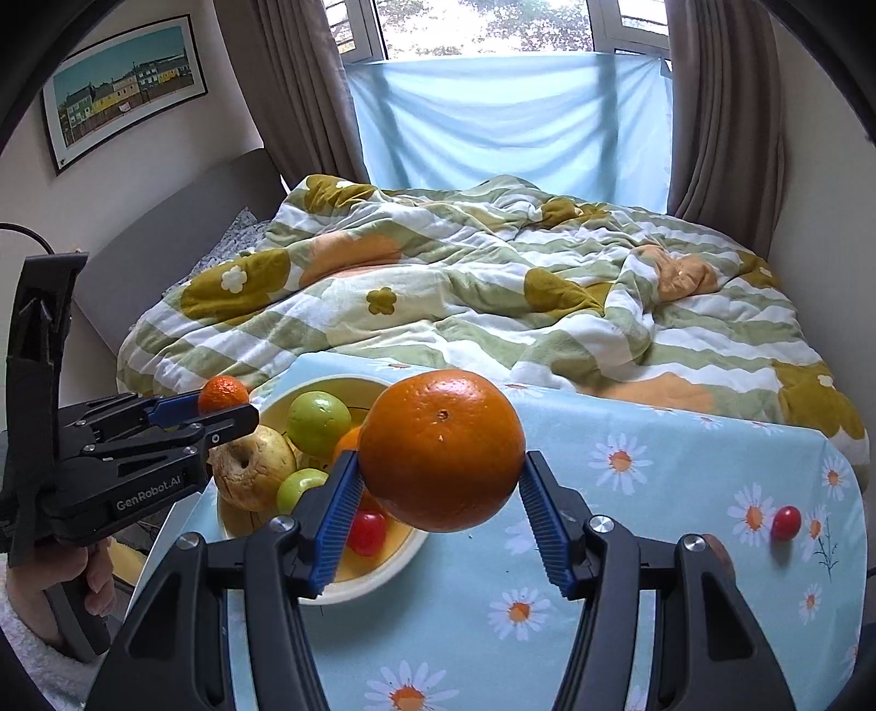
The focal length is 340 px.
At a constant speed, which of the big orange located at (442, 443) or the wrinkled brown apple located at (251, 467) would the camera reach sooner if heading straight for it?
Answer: the big orange
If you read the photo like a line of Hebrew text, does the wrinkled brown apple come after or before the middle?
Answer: after
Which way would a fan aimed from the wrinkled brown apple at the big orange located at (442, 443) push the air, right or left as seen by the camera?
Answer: right
